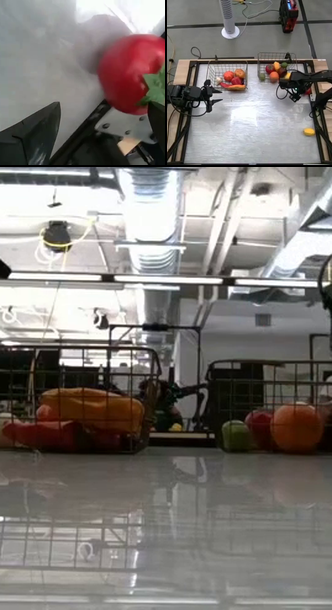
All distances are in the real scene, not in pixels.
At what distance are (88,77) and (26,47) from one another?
0.07m

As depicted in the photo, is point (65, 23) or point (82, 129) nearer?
point (65, 23)

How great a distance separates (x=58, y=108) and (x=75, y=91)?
0.229 ft

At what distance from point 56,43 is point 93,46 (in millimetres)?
36

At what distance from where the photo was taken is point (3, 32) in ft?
0.36

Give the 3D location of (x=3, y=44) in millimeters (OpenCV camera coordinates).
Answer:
(-60, -29, 115)

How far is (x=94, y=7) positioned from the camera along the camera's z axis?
0.405 feet

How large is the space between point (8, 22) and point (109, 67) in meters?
0.08

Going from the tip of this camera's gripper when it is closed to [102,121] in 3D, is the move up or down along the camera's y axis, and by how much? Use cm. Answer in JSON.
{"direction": "down", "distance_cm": 3.0}

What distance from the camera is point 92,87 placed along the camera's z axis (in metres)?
0.17

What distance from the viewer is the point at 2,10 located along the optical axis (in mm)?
103

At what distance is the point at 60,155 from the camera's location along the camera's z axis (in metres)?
0.21

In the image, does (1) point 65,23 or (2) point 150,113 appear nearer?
(2) point 150,113

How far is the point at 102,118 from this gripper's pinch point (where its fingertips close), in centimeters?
7.9

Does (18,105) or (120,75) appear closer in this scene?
(120,75)

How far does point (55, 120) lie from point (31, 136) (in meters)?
0.03

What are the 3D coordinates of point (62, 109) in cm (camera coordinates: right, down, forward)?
(-2.3, 3.2, 17.8)

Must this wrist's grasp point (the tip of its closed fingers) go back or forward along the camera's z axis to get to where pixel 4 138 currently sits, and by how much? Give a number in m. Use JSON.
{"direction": "back", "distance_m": 0.049}

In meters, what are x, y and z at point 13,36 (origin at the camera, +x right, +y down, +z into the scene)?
(-0.052, -0.035, 0.114)

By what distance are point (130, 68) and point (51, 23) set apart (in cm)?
7.2

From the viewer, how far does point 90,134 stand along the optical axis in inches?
7.53

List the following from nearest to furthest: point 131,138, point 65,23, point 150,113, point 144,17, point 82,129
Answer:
point 150,113, point 65,23, point 144,17, point 82,129, point 131,138

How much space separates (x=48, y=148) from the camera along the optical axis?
0.09 meters

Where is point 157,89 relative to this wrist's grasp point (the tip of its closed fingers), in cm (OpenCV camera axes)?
(4.2, -1.4, 0.4)

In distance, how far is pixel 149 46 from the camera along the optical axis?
0.12m

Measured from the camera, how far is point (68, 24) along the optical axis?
0.407 ft

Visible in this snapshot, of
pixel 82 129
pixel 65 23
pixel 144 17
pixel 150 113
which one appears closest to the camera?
pixel 150 113
